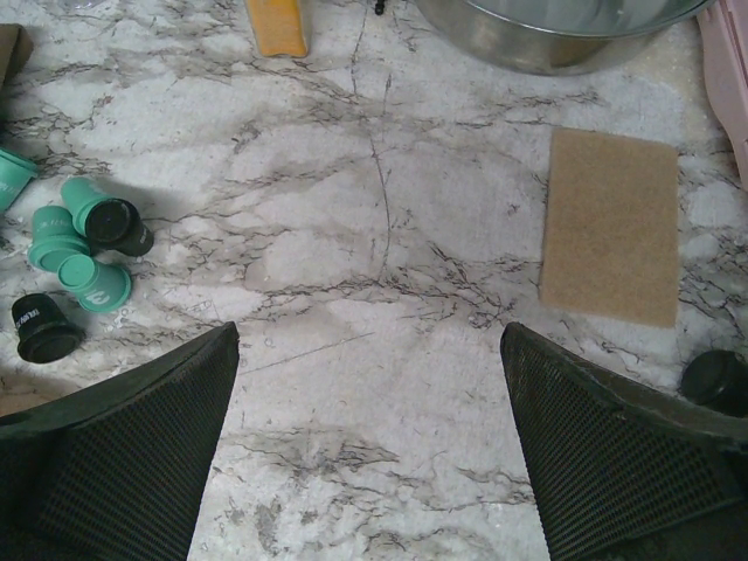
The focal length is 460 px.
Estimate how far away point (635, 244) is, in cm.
34.1
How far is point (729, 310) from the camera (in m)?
0.34
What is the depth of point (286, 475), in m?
0.30
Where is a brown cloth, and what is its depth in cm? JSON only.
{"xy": [611, 222], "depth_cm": 34.5}
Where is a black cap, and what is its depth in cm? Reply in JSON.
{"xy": [115, 227], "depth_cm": 30.2}
